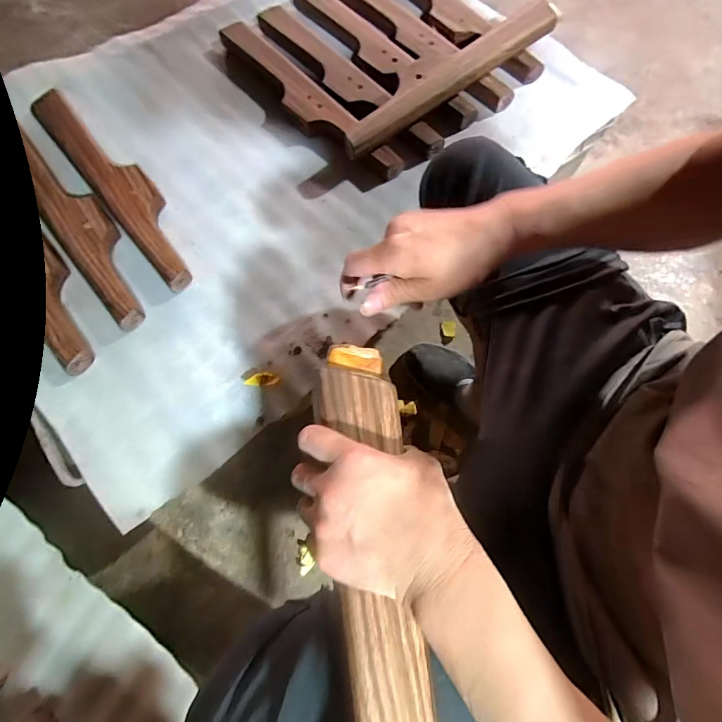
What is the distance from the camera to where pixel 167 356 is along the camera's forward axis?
67.5 cm

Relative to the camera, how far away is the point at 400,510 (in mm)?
251

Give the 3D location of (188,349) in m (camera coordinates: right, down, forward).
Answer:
(-0.291, -0.020, 0.680)

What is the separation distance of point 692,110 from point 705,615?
4.445ft

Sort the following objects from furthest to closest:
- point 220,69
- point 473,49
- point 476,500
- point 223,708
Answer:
point 220,69 → point 473,49 → point 476,500 → point 223,708

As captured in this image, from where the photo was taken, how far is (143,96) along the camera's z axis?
0.921 meters

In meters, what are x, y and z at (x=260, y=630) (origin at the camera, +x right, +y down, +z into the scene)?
(-0.089, 0.240, 0.358)

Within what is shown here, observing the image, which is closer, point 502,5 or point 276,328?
point 276,328

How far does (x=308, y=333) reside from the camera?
2.211 ft

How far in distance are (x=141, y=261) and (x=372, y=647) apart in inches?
28.79

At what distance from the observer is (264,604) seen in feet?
2.256

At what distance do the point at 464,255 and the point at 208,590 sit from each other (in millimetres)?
707

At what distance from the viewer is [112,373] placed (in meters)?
0.664

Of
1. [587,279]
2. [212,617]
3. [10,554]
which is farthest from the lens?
[212,617]

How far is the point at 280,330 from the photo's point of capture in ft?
2.218

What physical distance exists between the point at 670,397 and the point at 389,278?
0.825ft

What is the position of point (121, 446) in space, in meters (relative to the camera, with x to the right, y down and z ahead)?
(-0.365, 0.130, 0.613)

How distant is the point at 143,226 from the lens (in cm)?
73.5

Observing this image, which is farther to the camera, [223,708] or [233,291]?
[233,291]

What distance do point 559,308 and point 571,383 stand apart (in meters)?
0.080

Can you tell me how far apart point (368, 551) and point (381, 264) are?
0.675ft

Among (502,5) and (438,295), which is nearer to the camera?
(438,295)

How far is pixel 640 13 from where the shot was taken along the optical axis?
1225mm
